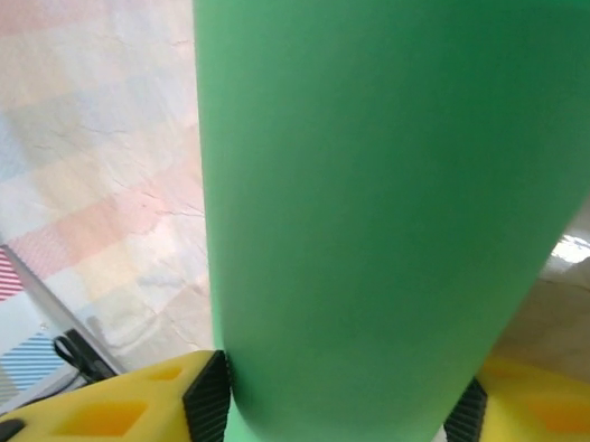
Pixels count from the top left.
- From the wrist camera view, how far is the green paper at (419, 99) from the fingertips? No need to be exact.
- approx 0.07 metres
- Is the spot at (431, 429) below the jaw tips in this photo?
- yes
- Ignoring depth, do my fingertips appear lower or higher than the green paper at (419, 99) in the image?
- lower
